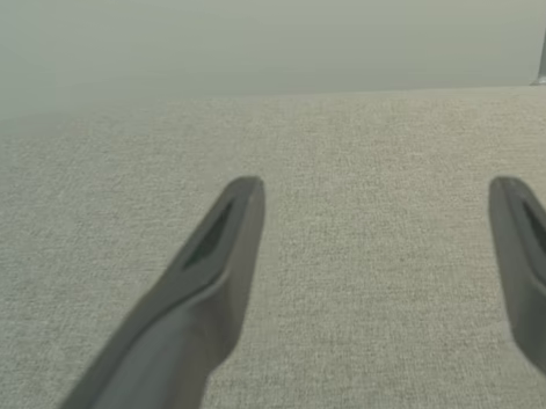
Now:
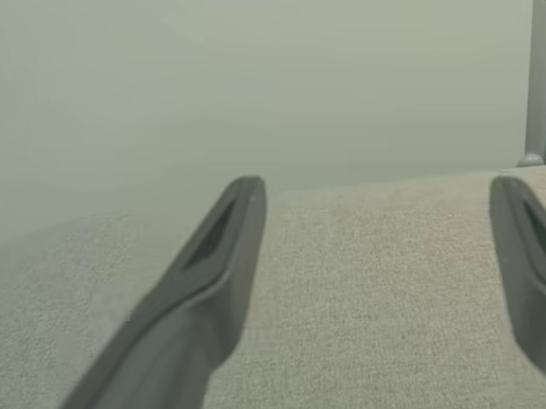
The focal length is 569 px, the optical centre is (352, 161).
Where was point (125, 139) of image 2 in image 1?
[109, 32]
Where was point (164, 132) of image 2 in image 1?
[150, 27]
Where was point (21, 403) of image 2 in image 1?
out of view
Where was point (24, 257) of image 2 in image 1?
out of view
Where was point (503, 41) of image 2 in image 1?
out of view
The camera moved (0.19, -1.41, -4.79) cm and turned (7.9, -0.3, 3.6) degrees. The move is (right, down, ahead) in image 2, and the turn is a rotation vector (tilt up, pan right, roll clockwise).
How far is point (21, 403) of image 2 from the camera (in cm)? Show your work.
Same point in image 1: out of view, so can't triangulate
Depth by eye ≈ 30.7 cm
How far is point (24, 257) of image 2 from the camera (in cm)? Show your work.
Same point in image 1: out of view, so can't triangulate
Depth by eye ≈ 46.3 cm
